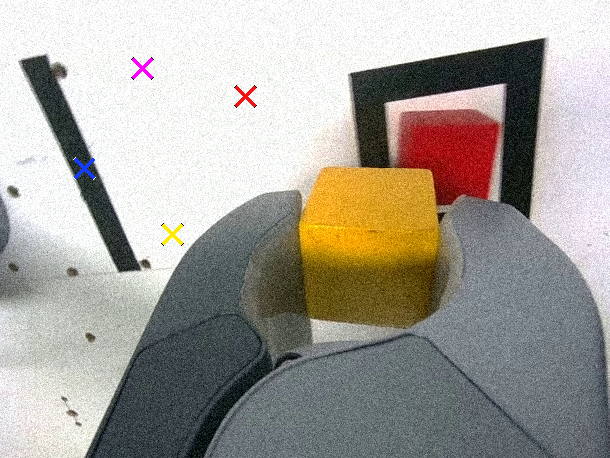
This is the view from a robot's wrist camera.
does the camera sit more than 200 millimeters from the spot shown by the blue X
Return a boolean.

true

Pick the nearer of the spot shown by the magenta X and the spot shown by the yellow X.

the spot shown by the magenta X

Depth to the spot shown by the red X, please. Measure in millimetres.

213 millimeters

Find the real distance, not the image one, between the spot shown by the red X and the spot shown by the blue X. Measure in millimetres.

123 millimeters

